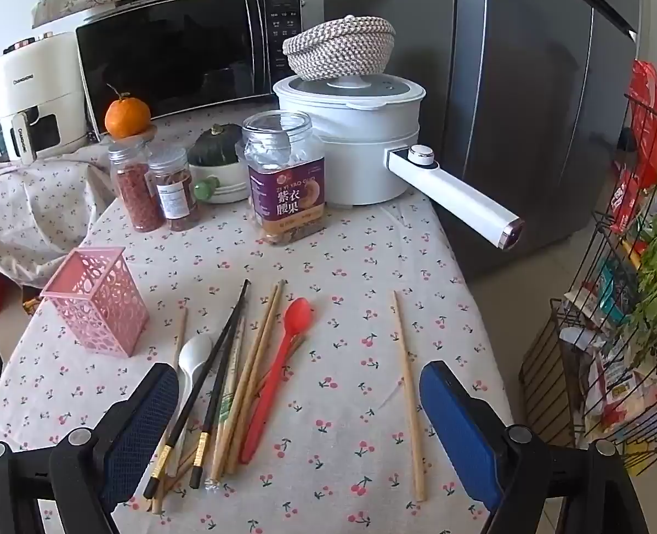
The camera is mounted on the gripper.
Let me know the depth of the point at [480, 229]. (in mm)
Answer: Around 356 mm.
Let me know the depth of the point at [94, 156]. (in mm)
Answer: Around 565 mm.
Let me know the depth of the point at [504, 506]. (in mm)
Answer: Around 50 mm.
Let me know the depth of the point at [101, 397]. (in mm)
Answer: Around 272 mm.
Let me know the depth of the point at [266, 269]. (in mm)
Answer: Around 424 mm.
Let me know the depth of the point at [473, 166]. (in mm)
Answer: Around 555 mm.
